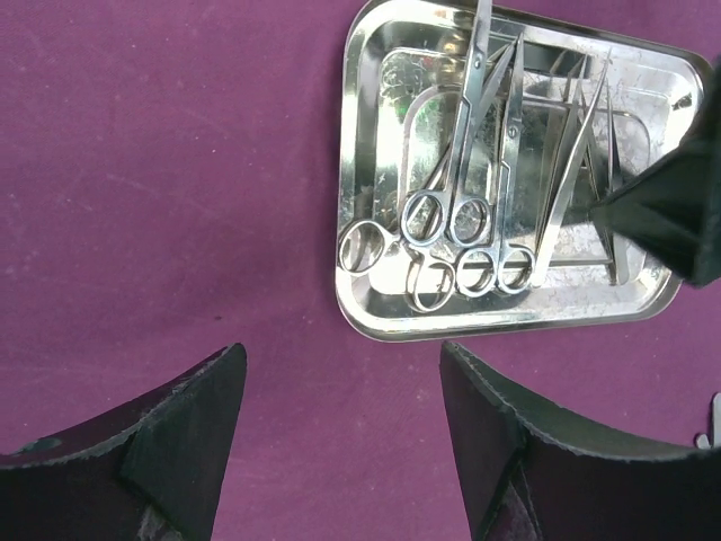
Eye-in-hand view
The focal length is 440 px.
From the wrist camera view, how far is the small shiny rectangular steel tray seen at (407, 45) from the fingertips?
5.8 inches.
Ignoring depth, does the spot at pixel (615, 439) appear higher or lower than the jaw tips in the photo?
Lower.
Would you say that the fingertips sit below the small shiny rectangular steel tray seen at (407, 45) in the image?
Yes.
